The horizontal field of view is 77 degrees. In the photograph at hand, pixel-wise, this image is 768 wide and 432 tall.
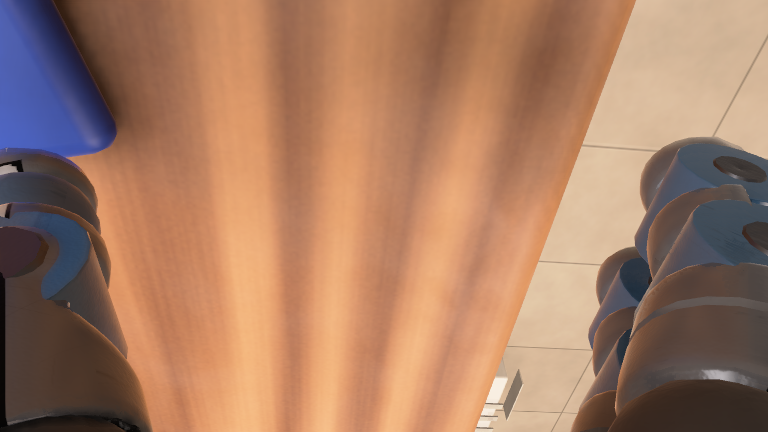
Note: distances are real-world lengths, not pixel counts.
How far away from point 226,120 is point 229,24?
28 millimetres

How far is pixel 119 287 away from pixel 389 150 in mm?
116

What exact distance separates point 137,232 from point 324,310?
73 millimetres

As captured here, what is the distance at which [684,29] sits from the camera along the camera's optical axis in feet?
2.834

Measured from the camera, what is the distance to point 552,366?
1.438 metres

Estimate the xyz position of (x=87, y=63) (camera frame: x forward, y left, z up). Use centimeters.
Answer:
(13.2, 8.0, 4.1)

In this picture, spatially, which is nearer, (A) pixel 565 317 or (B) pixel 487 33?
(B) pixel 487 33

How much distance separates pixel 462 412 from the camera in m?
0.235

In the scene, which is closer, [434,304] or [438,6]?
[438,6]

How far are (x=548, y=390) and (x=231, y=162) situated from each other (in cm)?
157.1

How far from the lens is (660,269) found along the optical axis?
0.266 feet

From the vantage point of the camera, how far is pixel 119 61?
5.18 inches

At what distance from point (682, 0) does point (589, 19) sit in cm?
90.1

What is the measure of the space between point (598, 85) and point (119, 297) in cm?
18.2

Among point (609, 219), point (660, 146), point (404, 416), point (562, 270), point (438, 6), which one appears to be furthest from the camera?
point (562, 270)

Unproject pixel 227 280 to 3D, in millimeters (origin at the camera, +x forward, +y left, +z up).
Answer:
(181, 58, -24)

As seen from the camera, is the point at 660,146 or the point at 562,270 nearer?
the point at 660,146

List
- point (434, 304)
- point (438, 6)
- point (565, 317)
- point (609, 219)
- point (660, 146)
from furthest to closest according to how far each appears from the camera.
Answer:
point (565, 317), point (609, 219), point (660, 146), point (434, 304), point (438, 6)

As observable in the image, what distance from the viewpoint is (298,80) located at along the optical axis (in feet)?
0.445

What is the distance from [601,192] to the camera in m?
1.070

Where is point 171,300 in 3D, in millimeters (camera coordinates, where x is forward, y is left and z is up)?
(186, 81, -32)

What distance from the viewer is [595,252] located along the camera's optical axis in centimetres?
117.4

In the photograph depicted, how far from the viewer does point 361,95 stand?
0.139m
